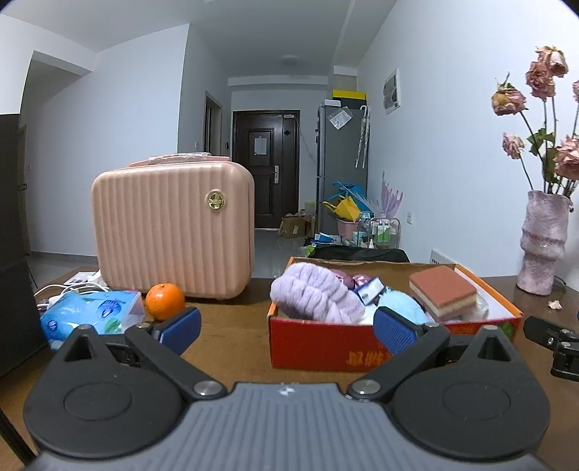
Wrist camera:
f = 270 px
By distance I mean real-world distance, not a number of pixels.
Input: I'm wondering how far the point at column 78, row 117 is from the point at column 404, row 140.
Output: Measured point to point, the point at column 404, row 140 and the point at column 78, row 117 are 3.56 metres apart.
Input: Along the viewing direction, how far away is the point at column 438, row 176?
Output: Relative to the camera, the point at column 438, row 176 sits at a depth of 1.38 metres.
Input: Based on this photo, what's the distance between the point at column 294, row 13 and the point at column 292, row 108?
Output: In the real scene, the point at column 294, row 13 and the point at column 292, row 108 are separated by 2.34 metres, point to point.
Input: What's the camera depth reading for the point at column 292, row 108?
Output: Relative to the camera, the point at column 292, row 108 sits at a depth of 4.38 metres.
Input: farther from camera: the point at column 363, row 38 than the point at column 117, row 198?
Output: Yes.
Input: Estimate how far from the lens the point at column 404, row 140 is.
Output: The camera depth at the point at column 404, row 140 is 1.83 metres.
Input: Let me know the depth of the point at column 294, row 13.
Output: Measured from the camera, the point at column 294, row 13 is 2.05 metres away.
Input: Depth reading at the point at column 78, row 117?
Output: From the lens, the point at column 78, row 117 is about 2.29 metres away.
